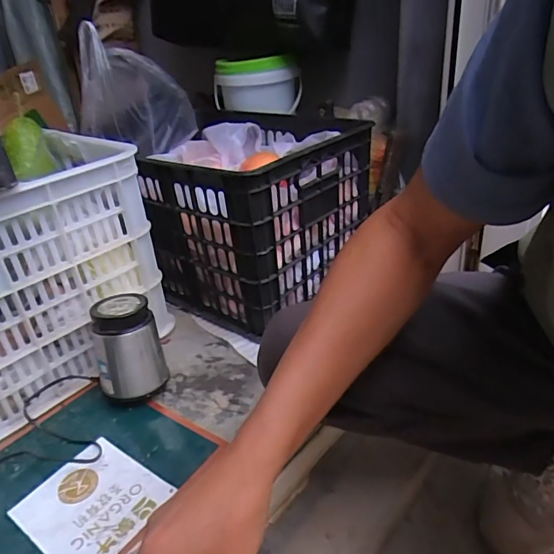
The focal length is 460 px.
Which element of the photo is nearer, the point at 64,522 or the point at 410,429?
the point at 410,429

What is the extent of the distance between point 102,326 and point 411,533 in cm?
46.8

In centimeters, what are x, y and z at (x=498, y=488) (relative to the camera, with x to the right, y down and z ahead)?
(29.3, 28.0, 61.1)

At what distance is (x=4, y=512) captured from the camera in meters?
0.540

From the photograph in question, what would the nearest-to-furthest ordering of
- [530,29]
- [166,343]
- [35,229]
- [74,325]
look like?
[530,29] → [35,229] → [74,325] → [166,343]

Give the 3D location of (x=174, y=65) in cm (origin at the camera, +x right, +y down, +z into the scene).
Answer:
(-25.0, -51.5, 112.7)

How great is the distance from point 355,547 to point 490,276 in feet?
1.083

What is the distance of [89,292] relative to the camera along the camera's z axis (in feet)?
2.247

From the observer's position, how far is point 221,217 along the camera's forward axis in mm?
689

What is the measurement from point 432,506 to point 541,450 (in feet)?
0.519

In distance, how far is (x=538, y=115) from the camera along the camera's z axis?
249mm

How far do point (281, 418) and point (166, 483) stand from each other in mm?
292

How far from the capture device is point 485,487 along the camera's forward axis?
62.4cm

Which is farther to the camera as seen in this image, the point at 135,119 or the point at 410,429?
the point at 135,119

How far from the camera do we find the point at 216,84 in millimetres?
1052

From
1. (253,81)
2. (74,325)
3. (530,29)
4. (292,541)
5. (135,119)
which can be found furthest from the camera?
(253,81)

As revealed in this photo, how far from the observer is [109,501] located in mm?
538

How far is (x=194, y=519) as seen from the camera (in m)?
0.302

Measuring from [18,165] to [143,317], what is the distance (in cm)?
39.5

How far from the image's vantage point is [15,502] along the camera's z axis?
0.555 meters

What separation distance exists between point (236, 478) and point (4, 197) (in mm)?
435

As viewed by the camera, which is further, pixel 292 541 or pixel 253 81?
pixel 253 81

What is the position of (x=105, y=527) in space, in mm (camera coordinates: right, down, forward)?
(-189, 275, 508)
